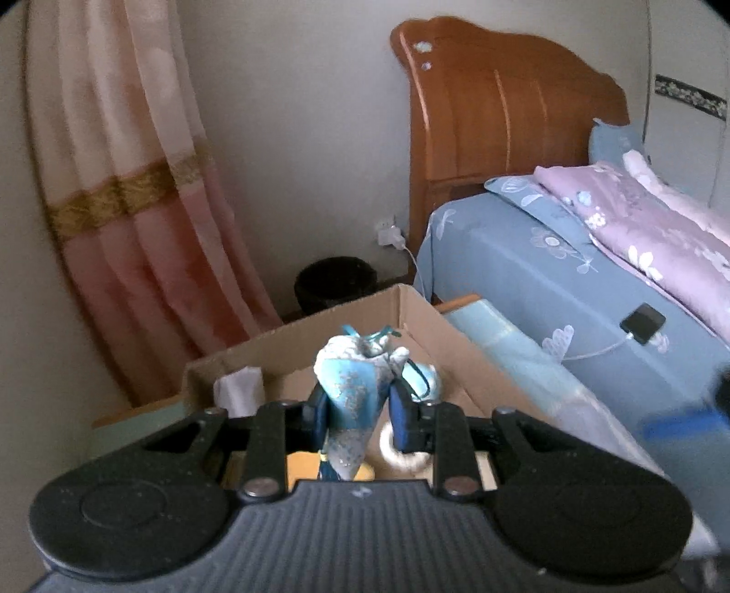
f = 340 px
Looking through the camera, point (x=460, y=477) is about 0.06 meters away.
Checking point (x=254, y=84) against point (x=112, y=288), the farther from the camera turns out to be point (x=254, y=84).
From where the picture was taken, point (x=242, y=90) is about 0.74 meters away.
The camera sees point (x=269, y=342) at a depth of 0.33 meters.
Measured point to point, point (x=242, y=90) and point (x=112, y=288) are 0.62 meters apart.
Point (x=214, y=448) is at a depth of 0.08 meters.
